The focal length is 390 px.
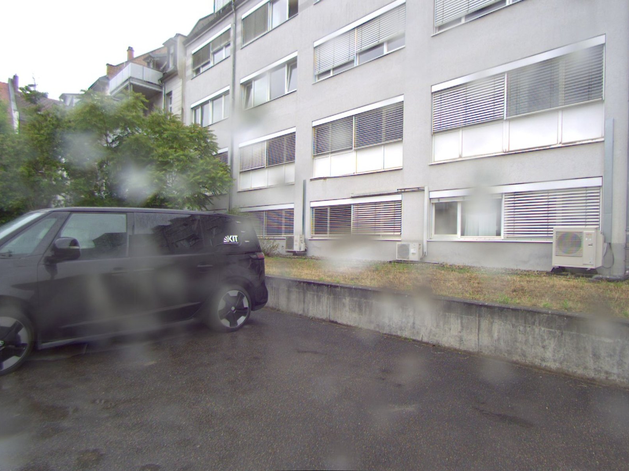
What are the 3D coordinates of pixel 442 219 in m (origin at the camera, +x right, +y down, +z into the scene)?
(4.40, -0.52, 13.20)

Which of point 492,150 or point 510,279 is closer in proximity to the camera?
point 510,279

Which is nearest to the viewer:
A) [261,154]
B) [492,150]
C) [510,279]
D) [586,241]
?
[510,279]

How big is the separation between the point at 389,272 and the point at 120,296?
547 cm

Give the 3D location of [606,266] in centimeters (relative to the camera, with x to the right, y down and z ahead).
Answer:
(643, 67, 842)

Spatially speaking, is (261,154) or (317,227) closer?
(317,227)

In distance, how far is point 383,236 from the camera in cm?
1268

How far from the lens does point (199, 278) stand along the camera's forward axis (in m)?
5.88

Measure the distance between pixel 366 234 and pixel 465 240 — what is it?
12.0 feet

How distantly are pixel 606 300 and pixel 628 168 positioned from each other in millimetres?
5017

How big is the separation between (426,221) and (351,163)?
3772 millimetres

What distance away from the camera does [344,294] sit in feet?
21.9

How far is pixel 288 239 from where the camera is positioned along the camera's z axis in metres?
15.4

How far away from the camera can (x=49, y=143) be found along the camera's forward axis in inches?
590

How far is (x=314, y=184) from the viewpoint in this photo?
1512 cm

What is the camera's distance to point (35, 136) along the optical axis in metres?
14.2

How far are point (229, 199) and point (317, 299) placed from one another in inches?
523

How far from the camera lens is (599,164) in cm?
853

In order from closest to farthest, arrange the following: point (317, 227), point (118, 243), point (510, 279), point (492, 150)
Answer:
point (118, 243), point (510, 279), point (492, 150), point (317, 227)

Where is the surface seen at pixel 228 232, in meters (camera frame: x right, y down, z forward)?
(-1.42, -0.04, 6.41)

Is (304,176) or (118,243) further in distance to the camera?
(304,176)

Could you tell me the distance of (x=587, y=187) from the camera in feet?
28.7

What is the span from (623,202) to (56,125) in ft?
60.6
